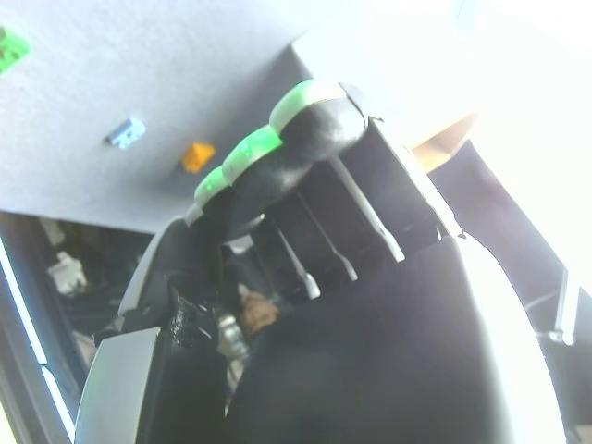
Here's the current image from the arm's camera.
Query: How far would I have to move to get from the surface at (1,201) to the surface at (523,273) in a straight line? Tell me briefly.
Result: It comes to 31.1 inches.
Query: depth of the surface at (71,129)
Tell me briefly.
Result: The surface at (71,129) sits about 11.0 inches away.
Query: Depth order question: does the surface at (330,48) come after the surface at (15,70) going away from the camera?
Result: Yes
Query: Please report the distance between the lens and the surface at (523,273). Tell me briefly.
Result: Approximately 23.3 inches.
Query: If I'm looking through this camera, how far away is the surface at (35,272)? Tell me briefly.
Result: I'd estimate 21.3 inches.
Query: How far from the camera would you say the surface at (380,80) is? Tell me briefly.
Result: Around 11.7 inches.
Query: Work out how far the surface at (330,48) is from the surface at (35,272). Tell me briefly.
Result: Roughly 24.7 inches in a straight line.
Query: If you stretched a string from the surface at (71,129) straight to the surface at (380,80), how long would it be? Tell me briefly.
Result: Estimated: 11.6 inches.
